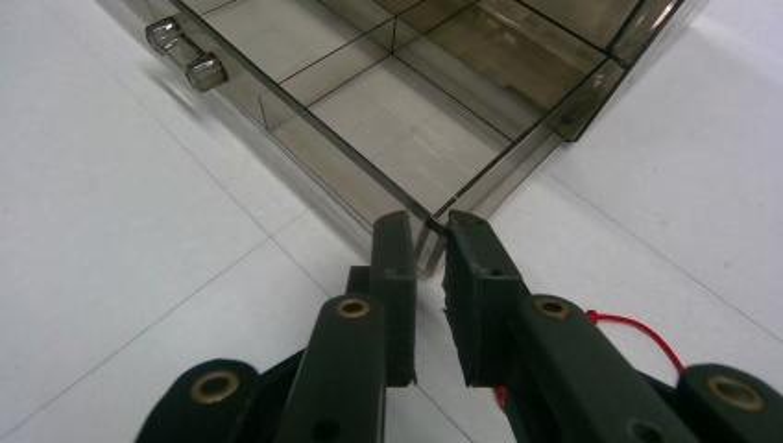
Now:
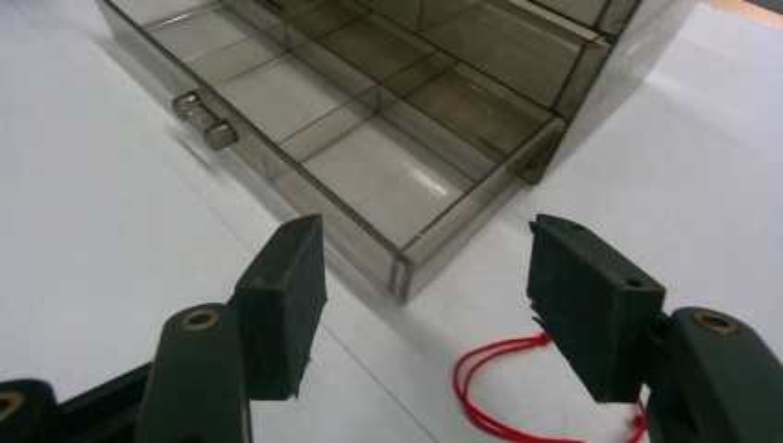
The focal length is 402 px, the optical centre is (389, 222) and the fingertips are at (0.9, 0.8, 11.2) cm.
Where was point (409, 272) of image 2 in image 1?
[440, 241]
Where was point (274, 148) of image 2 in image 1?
[275, 90]
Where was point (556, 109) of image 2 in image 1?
[613, 51]
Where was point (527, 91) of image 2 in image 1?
[577, 28]
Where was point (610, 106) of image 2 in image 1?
[660, 51]
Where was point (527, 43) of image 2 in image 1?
out of view
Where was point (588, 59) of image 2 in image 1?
out of view
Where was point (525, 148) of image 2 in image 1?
[570, 99]
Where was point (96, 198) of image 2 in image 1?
[57, 147]
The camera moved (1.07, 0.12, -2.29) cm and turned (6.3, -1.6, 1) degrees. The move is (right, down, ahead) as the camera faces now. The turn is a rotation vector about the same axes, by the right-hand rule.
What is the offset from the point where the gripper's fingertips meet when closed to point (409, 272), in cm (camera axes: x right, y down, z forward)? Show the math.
In image 1: (440, 241)
Lens distortion: small
Corrected for the turn = (440, 241) rotated by (-6.3, 1.6, -1) degrees = (453, 285)
Shift in x = 453 - 409 = 44 px
Pixels from centre = 453 - 389 = 64 px
Depth = (focal length × move right - pixels from centre × move ahead) / shift = (402 × 1.07 - 64 × (-2.29)) / 44 = (430.14 - (-146.56)) / 44 = 576.7 / 44 = 13.1 cm
Right of the camera = (x - centre x) × depth / focal length = (409 - 389) × 13.1 / 402 = 0.7 cm
Down from the camera = (y - centre y) × depth / focal length = (272 - 222) × 13.1 / 402 = 1.6 cm
Offset = (right, down, depth) - fingertips = (0.7, 1.6, 13.1) - (0.9, 0.8, 11.2) = (-0.2, 0.8, 1.9) cm
Between the fingers? no
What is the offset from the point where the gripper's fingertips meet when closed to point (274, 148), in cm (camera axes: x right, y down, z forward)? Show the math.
In image 1: (275, 90)
Lens distortion: small
Corrected for the turn = (275, 90) rotated by (-6.3, 1.6, -1) degrees = (288, 140)
Shift in x = 288 - 274 = 14 px
Pixels from centre = 288 - 389 = -101 px
Depth = (focal length × move right - pixels from centre × move ahead) / shift = (402 × 1.07 - (-101) × (-2.29)) / 14 = (430.14 - 231.29) / 14 = 198.85 / 14 = 14.2 cm
Right of the camera = (x - centre x) × depth / focal length = (274 - 389) × 14.2 / 402 = -4.1 cm
Down from the camera = (y - centre y) × depth / focal length = (148 - 222) × 14.2 / 402 = -2.6 cm
Offset = (right, down, depth) - fingertips = (-4.1, -2.6, 14.2) - (0.9, 0.8, 11.2) = (-5.0, -3.4, 3.0) cm
Between the fingers? no
